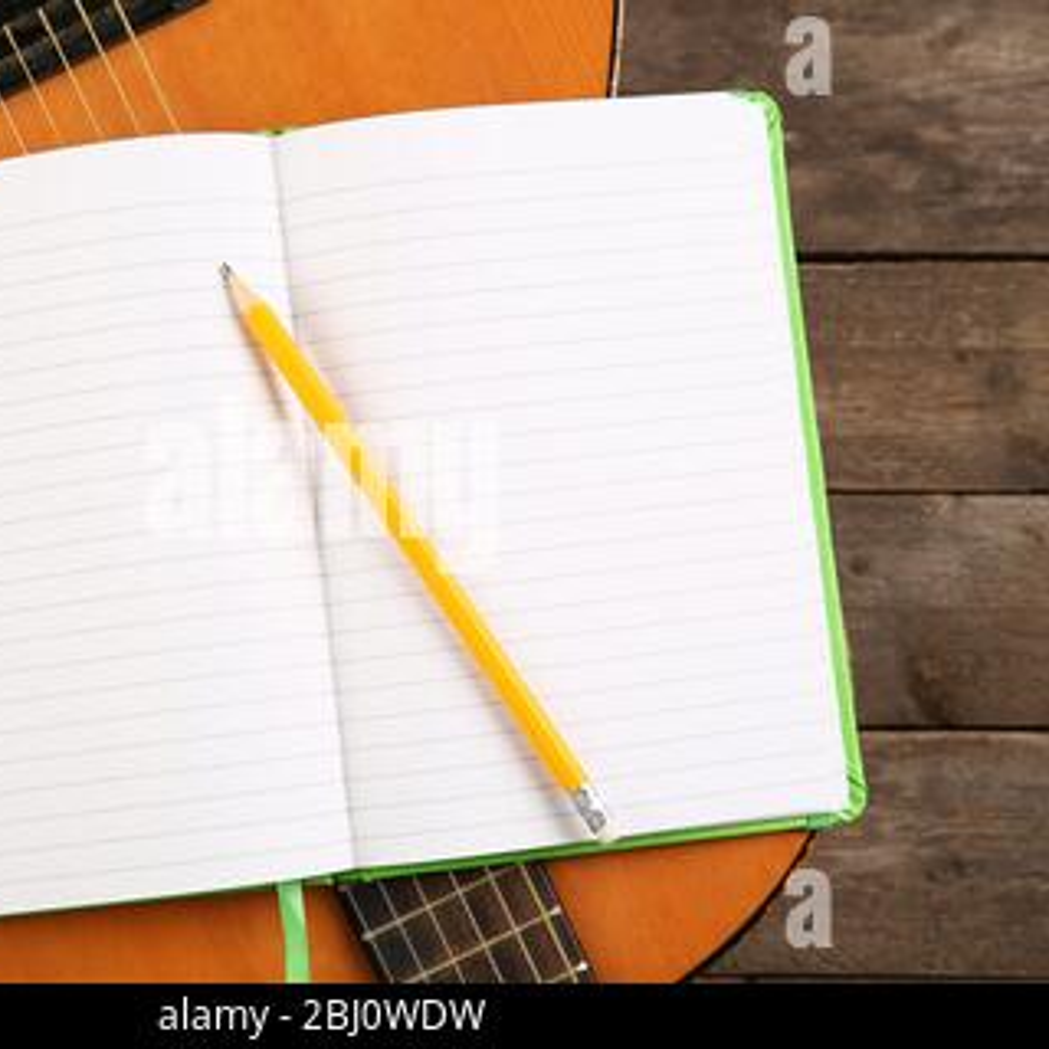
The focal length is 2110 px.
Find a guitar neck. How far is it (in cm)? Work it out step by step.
Position in the image: (467, 929)
Edges: (349, 912), (578, 942)
Size in pixels = sqrt((578 - 349)**2 + (942 - 912)**2) = 231 px
True size ~ 6.6 cm
Distance from the camera = focal length * true size / size in pixels = 2110 * 6.6 / 231 = 60.3 cm
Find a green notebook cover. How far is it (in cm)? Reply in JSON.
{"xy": [401, 870], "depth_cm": 59.0}
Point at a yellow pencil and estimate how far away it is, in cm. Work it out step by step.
Position in the image: (417, 549)
Edges: (227, 267), (608, 837)
Size in pixels = sqrt((608 - 227)**2 + (837 - 267)**2) = 686 px
True size ~ 18.9 cm
Distance from the camera = focal length * true size / size in pixels = 2110 * 18.9 / 686 = 58.1 cm
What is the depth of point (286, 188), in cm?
59.6
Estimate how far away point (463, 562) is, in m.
0.591
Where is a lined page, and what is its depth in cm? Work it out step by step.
Position in the image: (80, 535)
Edges: (34, 162), (119, 896)
Size in pixels = sqrt((119 - 34)**2 + (896 - 162)**2) = 739 px
True size ~ 20.6 cm
Distance from the camera = focal length * true size / size in pixels = 2110 * 20.6 / 739 = 58.8 cm
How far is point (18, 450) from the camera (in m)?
0.589
